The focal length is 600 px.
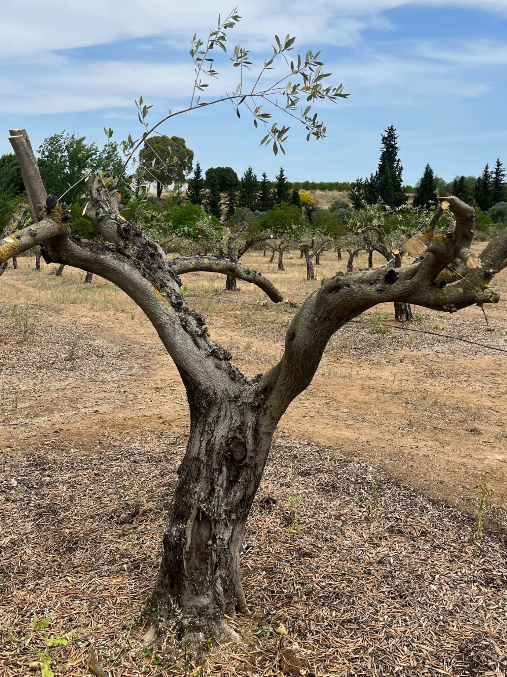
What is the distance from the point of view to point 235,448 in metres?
4.19

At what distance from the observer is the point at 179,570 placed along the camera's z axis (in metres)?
4.09

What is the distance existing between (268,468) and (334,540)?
5.84 feet

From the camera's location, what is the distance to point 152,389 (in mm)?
11617

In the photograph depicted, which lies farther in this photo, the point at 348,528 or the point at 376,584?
the point at 348,528

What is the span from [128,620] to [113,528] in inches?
56.6

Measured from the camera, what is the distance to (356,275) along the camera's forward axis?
3.73 metres

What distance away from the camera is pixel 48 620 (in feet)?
13.7

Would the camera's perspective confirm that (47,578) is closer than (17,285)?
Yes

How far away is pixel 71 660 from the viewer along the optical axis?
3.92m

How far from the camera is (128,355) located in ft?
48.2

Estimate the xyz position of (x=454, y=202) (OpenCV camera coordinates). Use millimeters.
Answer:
(1008, -685, 3012)

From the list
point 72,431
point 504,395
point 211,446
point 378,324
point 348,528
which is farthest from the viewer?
point 378,324

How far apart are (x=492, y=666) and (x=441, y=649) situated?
0.32m

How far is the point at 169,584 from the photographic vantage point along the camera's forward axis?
4.18 meters

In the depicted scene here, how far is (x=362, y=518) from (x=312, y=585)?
4.68ft

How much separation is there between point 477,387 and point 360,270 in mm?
9440

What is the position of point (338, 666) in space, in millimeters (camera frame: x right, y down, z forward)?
(550, 2131, 3987)

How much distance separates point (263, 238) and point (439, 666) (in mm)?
21535

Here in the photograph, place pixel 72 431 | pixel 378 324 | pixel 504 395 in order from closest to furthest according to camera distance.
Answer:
1. pixel 72 431
2. pixel 504 395
3. pixel 378 324

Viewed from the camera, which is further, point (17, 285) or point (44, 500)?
point (17, 285)

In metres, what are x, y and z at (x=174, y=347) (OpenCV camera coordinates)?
(-0.56, 0.06, 4.22)

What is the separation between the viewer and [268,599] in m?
4.62
